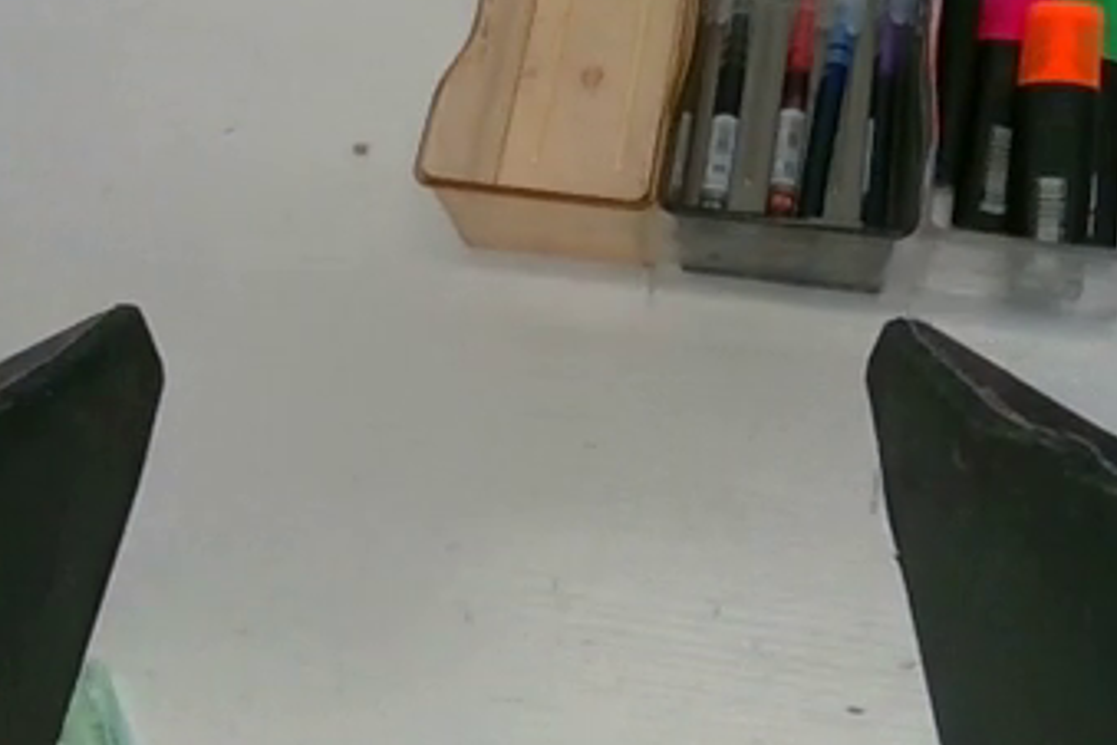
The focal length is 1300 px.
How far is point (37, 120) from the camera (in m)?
0.527
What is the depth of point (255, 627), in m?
0.433
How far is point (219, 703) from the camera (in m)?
0.424
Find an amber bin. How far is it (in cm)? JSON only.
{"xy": [551, 103], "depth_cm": 50.1}
